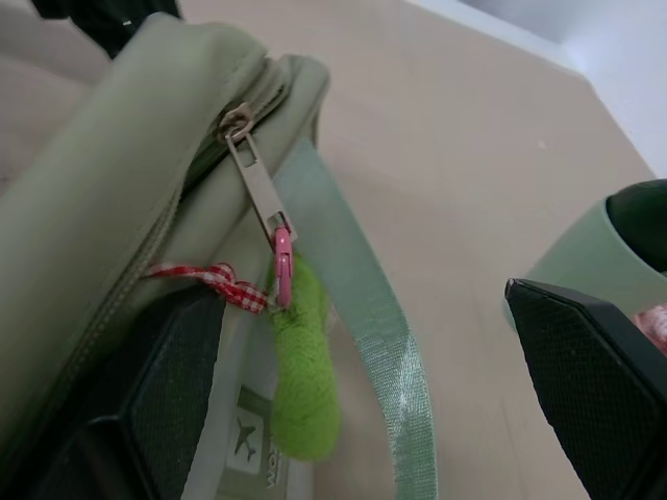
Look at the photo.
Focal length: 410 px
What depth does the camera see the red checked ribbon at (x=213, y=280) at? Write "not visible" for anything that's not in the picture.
About 3.8 inches
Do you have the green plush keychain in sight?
Yes
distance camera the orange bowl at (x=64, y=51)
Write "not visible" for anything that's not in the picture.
not visible
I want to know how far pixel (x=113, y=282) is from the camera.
About 2.9 inches
